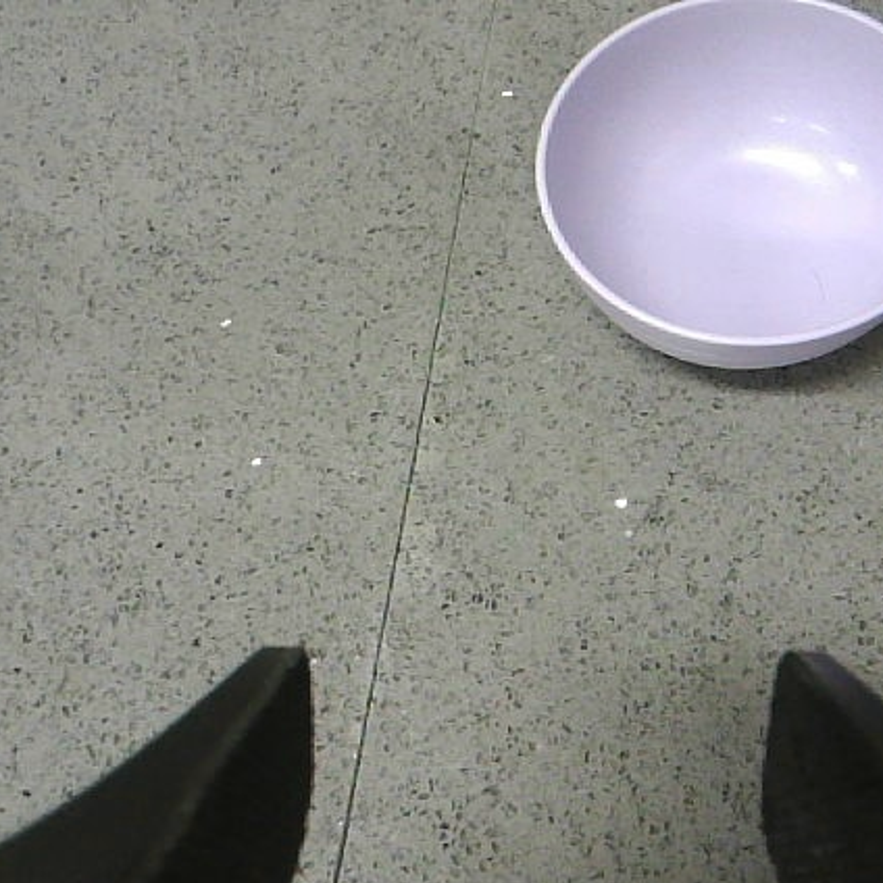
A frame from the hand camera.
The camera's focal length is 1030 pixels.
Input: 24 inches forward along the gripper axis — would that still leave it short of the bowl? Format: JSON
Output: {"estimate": false}
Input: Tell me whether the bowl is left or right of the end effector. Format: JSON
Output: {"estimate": "right"}
